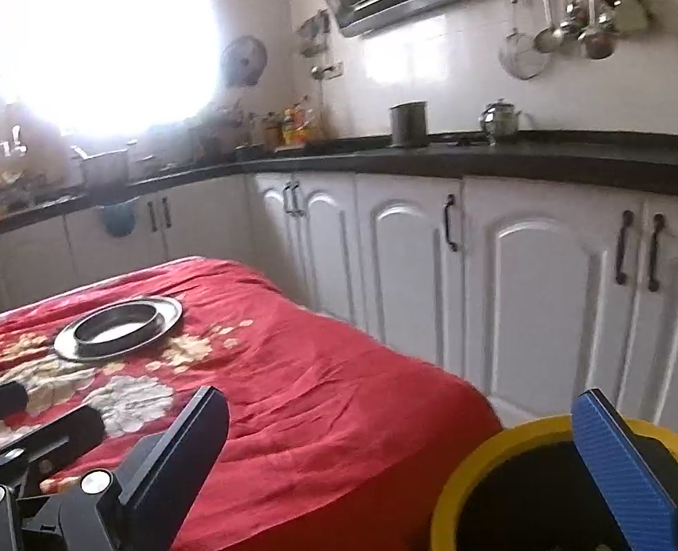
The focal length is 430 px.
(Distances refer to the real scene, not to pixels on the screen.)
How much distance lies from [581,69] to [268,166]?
3.849 feet

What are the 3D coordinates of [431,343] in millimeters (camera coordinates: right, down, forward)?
(242, 180, 1091)

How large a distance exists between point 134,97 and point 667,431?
2.420 meters

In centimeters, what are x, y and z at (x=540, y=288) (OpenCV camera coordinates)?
(38.8, 2.5, 75.8)

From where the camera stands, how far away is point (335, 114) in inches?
84.85

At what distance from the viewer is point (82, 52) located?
171.3 centimetres

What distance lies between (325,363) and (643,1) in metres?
1.240

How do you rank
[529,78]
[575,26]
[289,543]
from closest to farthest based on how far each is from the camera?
[289,543] < [575,26] < [529,78]

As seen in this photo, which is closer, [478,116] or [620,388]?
[620,388]

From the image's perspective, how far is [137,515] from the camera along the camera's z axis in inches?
2.75

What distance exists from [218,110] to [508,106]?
160.2cm

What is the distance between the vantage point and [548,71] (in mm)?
1118

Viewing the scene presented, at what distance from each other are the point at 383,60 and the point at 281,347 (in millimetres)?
1667

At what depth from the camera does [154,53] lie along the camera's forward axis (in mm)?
1935

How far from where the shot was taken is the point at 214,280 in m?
0.708

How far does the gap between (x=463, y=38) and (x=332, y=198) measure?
0.788 meters

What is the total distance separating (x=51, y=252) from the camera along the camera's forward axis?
144.1 cm

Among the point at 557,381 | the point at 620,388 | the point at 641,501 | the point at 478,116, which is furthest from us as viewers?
the point at 478,116

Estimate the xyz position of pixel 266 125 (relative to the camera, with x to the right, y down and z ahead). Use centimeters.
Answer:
(-42.8, -83.8, 227.8)

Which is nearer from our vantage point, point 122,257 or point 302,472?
point 302,472

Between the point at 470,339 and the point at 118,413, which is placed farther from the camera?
the point at 470,339

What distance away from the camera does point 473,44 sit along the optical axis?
131.7 cm

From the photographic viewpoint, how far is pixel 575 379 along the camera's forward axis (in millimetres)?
731
